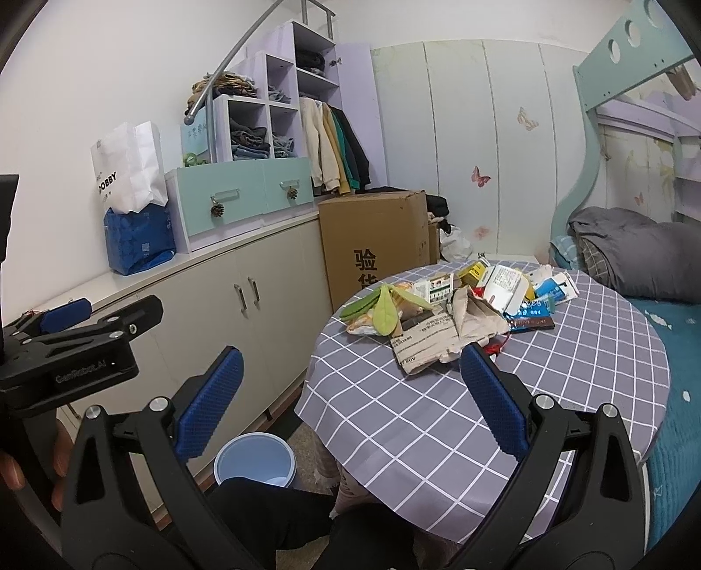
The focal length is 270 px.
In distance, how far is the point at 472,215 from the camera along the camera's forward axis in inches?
62.48

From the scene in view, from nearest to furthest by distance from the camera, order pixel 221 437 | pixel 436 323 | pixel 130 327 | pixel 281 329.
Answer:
1. pixel 130 327
2. pixel 436 323
3. pixel 221 437
4. pixel 281 329

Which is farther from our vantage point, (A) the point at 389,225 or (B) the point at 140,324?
(A) the point at 389,225

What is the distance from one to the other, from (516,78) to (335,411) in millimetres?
1899

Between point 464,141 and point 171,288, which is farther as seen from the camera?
point 464,141

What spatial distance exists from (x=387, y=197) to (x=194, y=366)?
959 mm

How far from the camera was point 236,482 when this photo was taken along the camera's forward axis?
314 mm

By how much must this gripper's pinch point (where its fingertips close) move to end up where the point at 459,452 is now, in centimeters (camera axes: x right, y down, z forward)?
(9.0, 11.7, 4.7)

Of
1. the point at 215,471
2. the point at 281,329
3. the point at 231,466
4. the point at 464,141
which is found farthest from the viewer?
the point at 464,141

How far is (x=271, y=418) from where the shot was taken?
40.07 inches

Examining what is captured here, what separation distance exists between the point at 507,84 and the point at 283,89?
1345mm

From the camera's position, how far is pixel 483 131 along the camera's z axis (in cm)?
136.1

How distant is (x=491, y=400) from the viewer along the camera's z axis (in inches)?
3.07

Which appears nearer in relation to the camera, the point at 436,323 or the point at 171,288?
the point at 436,323

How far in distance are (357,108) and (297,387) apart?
171.6 centimetres

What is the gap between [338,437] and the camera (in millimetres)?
221

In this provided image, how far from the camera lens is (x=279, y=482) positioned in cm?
70.1

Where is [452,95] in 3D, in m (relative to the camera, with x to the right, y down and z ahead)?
(0.632, -1.098, 1.356)

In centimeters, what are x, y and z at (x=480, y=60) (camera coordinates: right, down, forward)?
(81.5, -132.5, 117.1)

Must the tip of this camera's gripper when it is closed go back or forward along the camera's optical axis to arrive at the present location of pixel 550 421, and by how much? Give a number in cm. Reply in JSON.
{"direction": "back", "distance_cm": 7.6}

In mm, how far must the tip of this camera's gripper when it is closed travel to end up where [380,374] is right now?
187

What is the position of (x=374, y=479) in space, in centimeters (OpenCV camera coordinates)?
(1.9, 17.1, 17.1)

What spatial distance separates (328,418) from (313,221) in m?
1.086

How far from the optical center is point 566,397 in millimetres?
191

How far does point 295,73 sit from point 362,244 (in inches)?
40.18

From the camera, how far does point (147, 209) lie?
0.654 meters

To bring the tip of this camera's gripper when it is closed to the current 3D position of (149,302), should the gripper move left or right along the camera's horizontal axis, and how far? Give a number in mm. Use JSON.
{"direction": "left", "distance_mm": 122}
